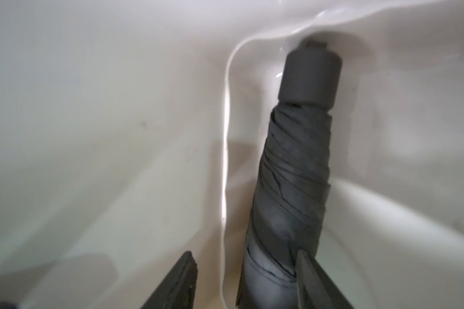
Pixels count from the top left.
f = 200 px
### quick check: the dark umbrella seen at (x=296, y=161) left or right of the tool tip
right

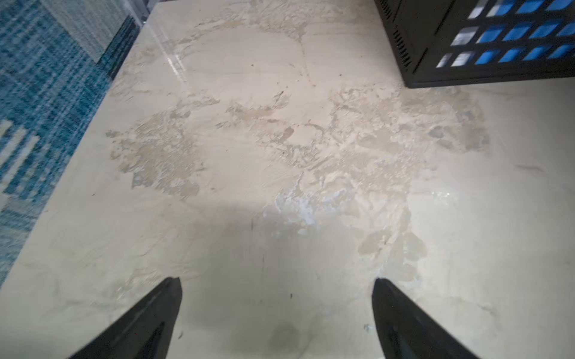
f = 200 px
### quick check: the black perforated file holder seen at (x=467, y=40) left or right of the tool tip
right

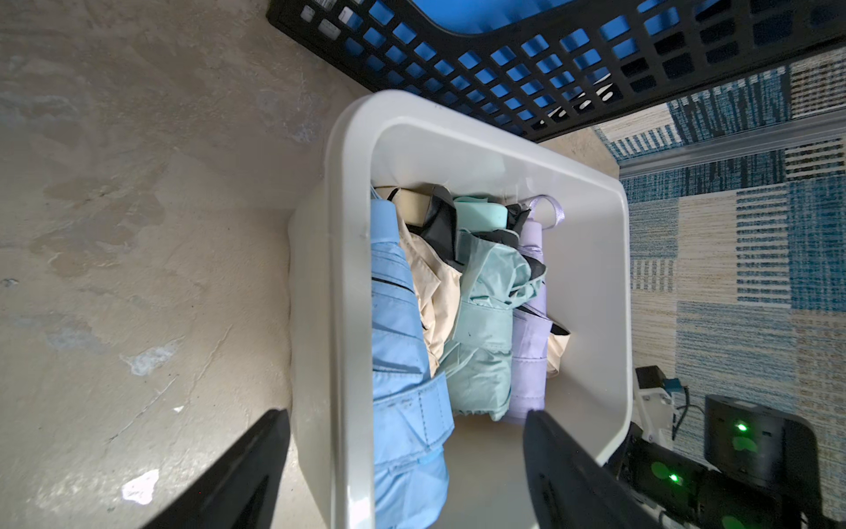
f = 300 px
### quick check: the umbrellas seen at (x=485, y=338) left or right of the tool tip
right

